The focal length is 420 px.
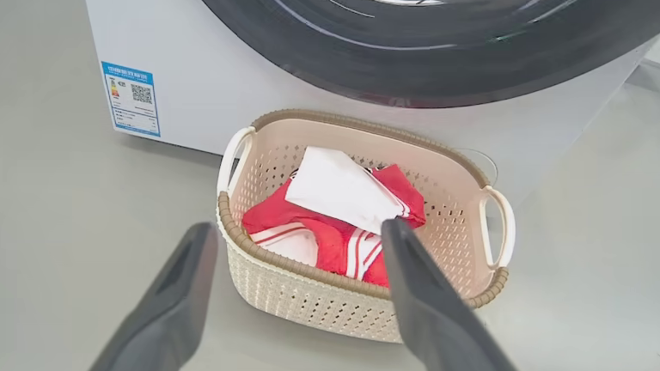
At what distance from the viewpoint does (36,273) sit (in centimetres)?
39.3

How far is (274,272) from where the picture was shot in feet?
1.223

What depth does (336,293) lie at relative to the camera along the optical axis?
15.21 inches

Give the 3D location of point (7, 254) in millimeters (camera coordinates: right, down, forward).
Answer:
(-325, 70, 391)

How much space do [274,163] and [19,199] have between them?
0.285 meters

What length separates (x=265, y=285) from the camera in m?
0.399

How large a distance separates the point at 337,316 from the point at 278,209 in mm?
125

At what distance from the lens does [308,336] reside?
495 millimetres

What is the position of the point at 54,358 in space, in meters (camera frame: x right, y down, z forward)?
(-0.253, 0.160, 0.359)

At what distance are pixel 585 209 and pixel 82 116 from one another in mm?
799

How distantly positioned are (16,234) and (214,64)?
0.279 metres

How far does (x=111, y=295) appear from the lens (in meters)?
0.416

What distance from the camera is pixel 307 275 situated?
0.368 metres

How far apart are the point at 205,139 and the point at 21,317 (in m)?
0.286

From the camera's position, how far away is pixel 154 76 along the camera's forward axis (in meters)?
0.480

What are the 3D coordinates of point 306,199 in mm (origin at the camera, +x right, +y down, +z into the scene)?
(-25, 16, 443)

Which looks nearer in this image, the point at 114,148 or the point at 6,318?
the point at 6,318

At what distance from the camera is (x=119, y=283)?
0.427 meters

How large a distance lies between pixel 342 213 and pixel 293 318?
0.126 m
